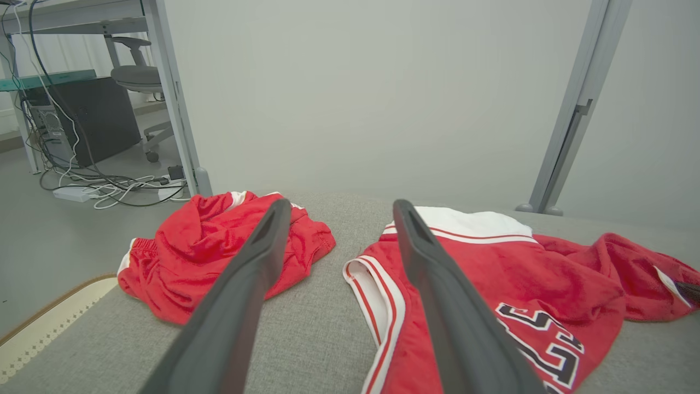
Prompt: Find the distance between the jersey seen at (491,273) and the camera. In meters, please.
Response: 0.222 m.

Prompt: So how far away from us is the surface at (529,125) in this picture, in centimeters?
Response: 58.8 cm.

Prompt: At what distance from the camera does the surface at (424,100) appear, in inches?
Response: 24.4 in.

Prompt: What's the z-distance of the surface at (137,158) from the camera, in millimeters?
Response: 1554 mm.

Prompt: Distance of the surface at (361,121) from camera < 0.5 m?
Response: No.

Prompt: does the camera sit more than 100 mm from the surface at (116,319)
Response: Yes.

